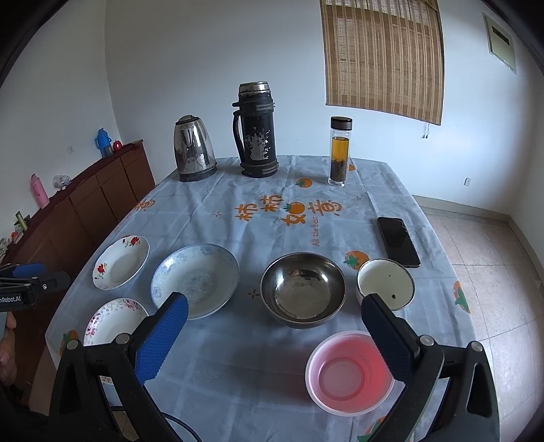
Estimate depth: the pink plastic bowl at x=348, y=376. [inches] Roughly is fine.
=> Roughly 9 in.
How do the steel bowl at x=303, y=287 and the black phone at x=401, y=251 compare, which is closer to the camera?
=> That's the steel bowl.
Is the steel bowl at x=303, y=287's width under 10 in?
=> Yes.
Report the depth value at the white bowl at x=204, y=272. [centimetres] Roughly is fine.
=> That's 39 cm.
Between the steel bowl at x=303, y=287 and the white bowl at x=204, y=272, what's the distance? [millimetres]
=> Close to 196 mm.
